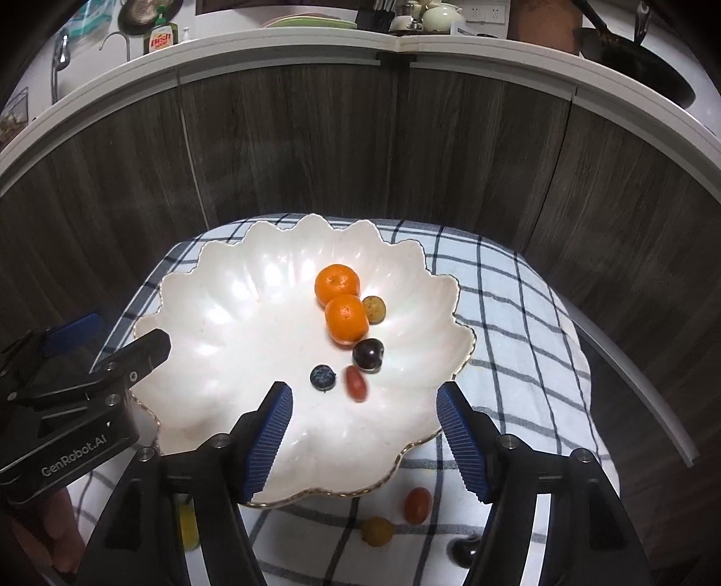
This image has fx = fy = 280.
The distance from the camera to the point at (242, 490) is 0.06 m.
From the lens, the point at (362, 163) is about 0.57 m away.
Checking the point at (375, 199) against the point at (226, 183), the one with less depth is the point at (226, 183).
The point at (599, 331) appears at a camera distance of 0.35 m.
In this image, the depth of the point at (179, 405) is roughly 0.18 m.
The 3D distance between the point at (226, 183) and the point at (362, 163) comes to 0.31 m.
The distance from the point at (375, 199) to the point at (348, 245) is 0.43 m.
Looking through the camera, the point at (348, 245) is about 0.30 m away.
